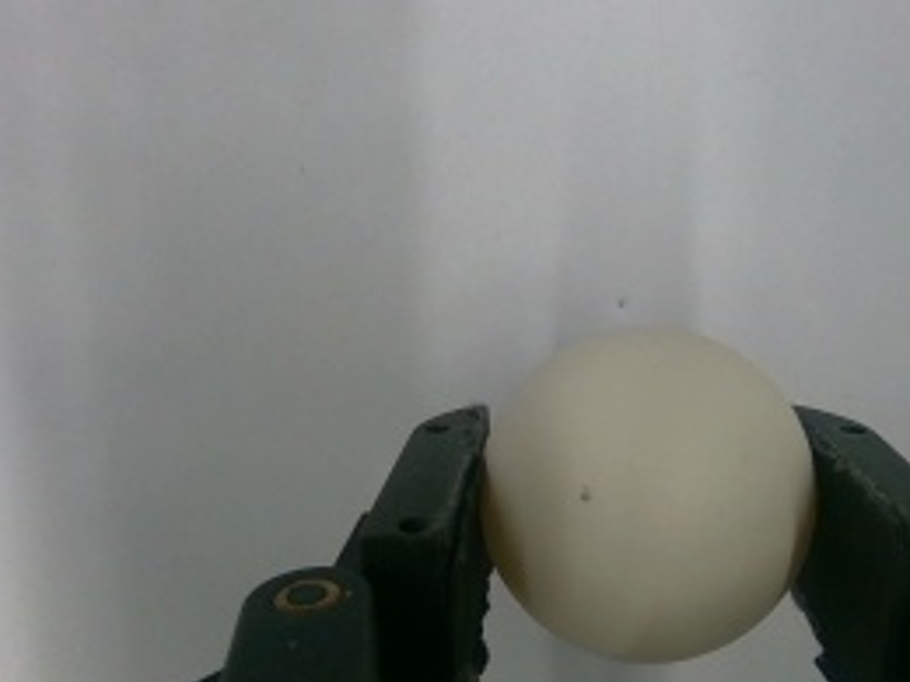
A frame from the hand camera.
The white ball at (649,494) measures 35 millimeters across.
